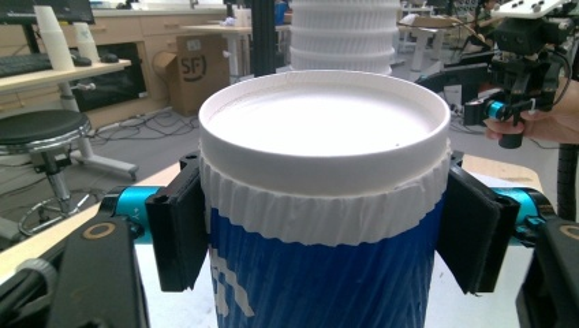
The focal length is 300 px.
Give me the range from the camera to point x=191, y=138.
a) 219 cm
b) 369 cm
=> a
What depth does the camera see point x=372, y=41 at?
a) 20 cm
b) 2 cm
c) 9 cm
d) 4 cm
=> a
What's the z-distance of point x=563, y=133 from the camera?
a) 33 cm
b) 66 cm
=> a
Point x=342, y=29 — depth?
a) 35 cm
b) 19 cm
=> b
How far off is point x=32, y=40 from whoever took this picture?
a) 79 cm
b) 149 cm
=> b
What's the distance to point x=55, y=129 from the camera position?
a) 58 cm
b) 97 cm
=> b
